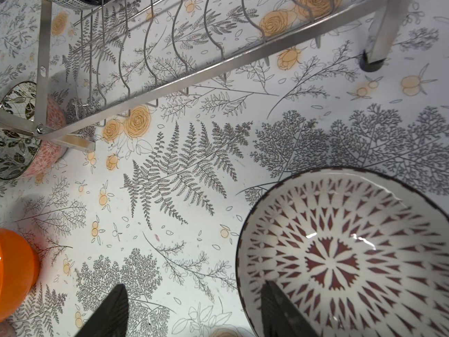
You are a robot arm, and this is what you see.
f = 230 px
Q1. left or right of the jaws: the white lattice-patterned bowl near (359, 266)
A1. My answer: right.

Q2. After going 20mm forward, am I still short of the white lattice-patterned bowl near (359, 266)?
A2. yes

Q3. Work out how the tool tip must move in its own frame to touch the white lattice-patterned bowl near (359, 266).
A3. Shift 115mm right, 43mm down and 52mm forward.

